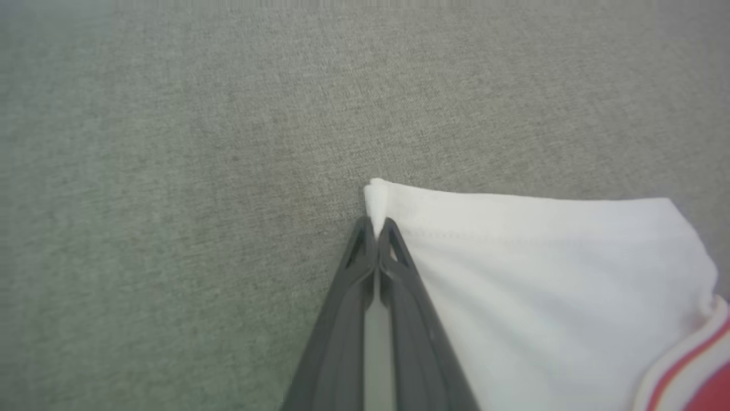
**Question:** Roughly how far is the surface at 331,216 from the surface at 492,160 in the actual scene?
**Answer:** 6.7 cm

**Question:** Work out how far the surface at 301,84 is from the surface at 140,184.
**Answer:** 6.2 cm

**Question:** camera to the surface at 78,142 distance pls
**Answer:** 8.1 cm

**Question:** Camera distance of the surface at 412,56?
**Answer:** 11.4 cm

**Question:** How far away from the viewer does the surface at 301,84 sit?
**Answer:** 10.0 cm

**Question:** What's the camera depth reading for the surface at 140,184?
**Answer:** 8.1 cm

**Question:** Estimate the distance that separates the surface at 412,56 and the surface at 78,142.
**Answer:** 12.2 cm

